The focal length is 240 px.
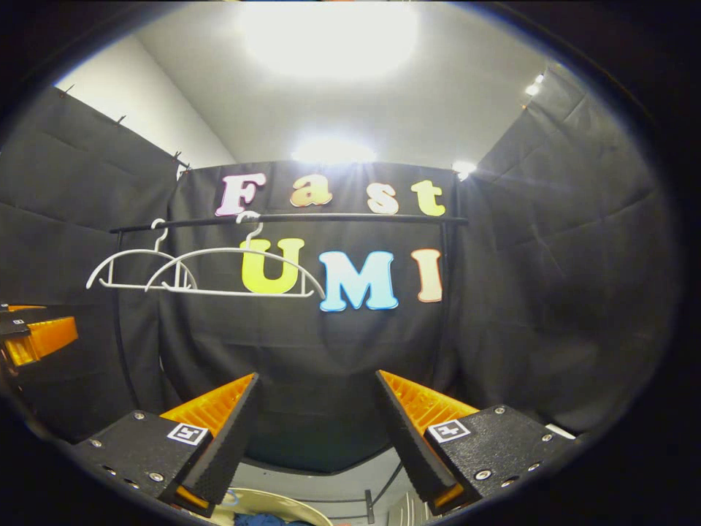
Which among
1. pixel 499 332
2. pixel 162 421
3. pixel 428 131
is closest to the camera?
pixel 162 421

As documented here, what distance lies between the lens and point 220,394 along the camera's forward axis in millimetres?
109

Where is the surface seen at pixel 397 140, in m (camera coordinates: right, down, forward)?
(0.657, -1.765, 2.611)

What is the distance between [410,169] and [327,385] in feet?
4.737

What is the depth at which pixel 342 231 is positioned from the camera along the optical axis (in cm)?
115.5

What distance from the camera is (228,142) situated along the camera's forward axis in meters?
2.317

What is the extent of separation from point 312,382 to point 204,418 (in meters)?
0.936

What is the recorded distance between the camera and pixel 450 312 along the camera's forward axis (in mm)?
1074

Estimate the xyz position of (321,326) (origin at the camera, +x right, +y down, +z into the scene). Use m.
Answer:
(-0.119, 0.308, 0.972)

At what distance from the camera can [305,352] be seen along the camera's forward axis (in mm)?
923

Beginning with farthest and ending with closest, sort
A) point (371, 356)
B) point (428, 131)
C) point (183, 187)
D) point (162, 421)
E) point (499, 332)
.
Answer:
1. point (428, 131)
2. point (183, 187)
3. point (371, 356)
4. point (499, 332)
5. point (162, 421)

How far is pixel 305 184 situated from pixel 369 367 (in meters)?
1.110

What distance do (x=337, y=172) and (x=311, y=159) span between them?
0.201 meters

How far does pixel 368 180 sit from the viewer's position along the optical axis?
1.296 metres

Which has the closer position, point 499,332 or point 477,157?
point 499,332

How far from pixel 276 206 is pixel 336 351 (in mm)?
878

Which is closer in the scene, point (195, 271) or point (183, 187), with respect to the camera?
point (195, 271)

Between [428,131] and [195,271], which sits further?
[428,131]

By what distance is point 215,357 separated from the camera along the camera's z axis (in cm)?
85.7

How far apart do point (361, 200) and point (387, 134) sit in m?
1.921

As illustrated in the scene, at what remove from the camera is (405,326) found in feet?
3.320

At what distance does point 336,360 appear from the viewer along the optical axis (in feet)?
3.033

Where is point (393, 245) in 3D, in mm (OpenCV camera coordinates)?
(217, -100, 1149)
